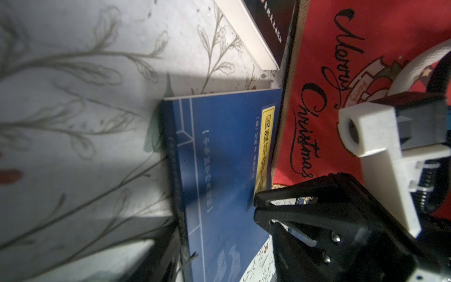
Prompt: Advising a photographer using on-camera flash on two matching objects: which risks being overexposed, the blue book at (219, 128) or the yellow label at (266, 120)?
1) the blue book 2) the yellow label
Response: 1)

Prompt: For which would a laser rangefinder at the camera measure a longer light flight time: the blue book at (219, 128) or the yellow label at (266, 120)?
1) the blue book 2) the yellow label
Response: 2)

